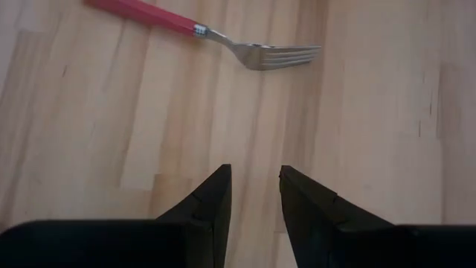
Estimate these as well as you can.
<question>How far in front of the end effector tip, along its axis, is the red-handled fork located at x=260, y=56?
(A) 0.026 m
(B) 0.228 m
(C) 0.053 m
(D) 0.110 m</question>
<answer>(D) 0.110 m</answer>
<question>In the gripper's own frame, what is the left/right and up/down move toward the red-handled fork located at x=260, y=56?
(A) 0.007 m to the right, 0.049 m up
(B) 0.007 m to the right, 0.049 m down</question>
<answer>(A) 0.007 m to the right, 0.049 m up</answer>
